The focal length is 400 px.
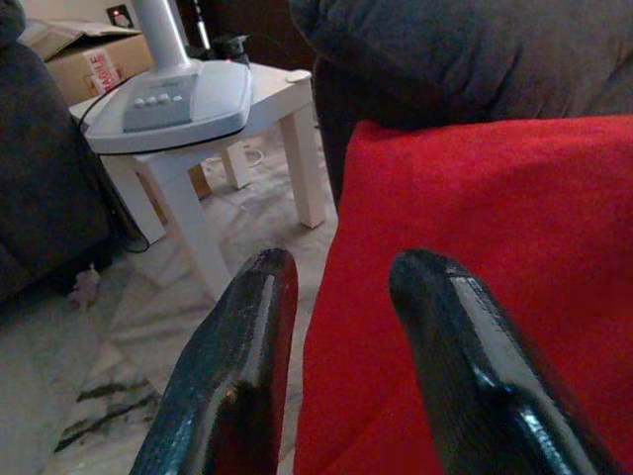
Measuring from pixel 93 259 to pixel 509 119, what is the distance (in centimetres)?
86.7

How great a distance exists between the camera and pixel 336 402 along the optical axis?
0.302 metres

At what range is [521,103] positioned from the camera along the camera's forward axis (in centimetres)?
27.9

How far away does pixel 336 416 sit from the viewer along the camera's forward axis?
0.991 ft

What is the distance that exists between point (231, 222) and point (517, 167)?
2.653 feet

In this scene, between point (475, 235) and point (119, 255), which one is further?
point (119, 255)

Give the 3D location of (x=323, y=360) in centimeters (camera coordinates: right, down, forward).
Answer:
(0.5, 9.8, 31.7)

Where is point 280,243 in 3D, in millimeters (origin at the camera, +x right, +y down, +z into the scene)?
(-84, 17, 900)

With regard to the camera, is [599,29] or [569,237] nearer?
[569,237]

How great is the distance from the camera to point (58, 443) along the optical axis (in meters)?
0.640

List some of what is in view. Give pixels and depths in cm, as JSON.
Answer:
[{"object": "white desk", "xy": [267, 106], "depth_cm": 68.0}]

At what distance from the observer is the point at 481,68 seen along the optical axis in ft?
0.899

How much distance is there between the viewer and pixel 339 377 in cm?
30.1

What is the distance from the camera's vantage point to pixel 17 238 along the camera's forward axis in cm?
73.7

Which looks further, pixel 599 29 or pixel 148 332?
pixel 148 332

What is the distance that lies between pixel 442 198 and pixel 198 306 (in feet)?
2.143

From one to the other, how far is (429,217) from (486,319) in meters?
0.195

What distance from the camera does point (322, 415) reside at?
0.314 m
